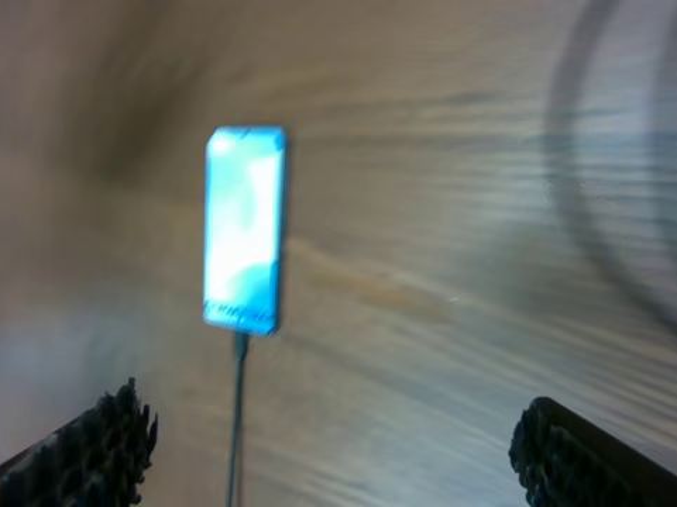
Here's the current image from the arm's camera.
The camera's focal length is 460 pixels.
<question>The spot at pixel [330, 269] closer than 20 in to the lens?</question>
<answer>yes</answer>
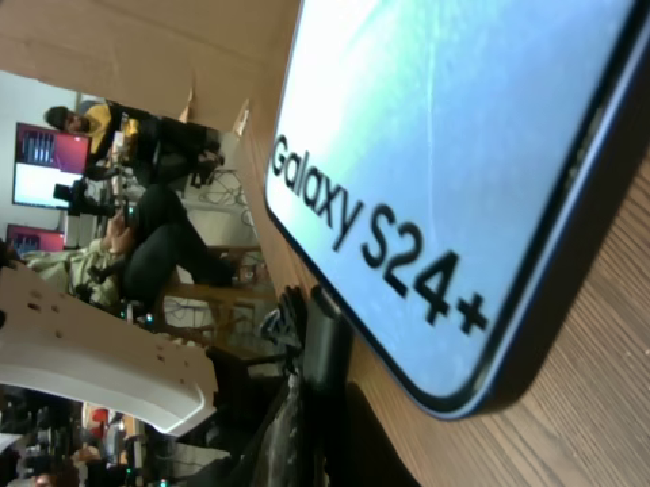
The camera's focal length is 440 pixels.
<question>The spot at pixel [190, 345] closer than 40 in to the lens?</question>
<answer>yes</answer>
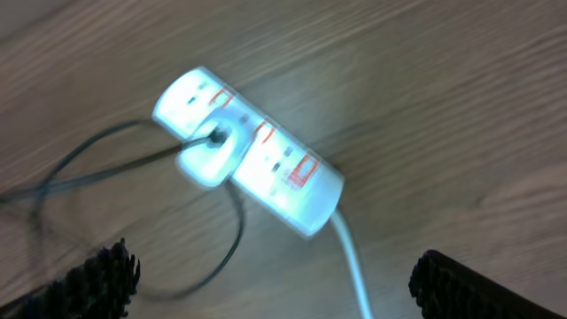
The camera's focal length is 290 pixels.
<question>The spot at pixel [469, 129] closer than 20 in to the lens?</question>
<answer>yes</answer>
